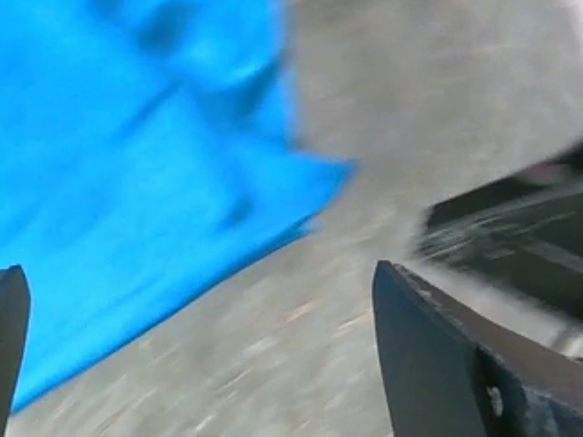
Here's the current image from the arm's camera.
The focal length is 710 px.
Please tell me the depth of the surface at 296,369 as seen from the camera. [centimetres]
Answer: 34.8
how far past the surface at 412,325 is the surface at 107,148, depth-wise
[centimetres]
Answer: 12.0
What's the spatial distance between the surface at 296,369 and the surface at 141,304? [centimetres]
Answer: 11.8
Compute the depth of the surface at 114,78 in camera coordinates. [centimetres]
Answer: 25.3
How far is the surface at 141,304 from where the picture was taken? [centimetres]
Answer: 25.3
